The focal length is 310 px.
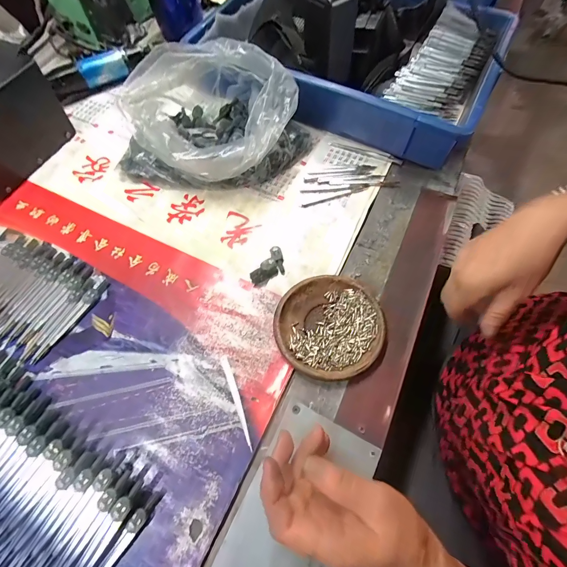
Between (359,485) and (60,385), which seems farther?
(60,385)

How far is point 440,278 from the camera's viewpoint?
0.570 metres

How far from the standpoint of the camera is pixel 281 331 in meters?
0.327

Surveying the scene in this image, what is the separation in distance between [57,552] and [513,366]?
0.448 meters

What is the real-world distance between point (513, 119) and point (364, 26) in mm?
1273

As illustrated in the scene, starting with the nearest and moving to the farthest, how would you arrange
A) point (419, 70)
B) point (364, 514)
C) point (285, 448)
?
point (364, 514), point (285, 448), point (419, 70)

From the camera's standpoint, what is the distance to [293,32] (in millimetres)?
438

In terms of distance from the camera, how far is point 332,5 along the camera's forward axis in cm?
37.1

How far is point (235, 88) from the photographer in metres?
0.462

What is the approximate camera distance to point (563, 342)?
0.249 metres

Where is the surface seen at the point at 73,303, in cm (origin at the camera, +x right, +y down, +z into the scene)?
(-24.2, 2.3, 35.5)

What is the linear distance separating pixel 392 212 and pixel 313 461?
1.029 ft

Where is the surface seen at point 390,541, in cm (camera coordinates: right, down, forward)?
(7.2, 17.4, 20.7)

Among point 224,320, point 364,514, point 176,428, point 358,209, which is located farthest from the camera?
point 358,209

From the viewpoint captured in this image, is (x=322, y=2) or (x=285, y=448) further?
(x=322, y=2)

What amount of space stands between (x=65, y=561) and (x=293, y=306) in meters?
0.295

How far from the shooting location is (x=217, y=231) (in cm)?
40.4

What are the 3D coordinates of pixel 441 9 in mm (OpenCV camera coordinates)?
(252, -439, 492)

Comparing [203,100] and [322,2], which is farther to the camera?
[203,100]

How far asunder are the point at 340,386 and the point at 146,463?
20.3 cm

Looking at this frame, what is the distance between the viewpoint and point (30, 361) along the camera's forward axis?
336mm

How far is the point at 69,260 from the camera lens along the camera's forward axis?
385mm

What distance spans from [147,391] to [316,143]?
1.294 feet
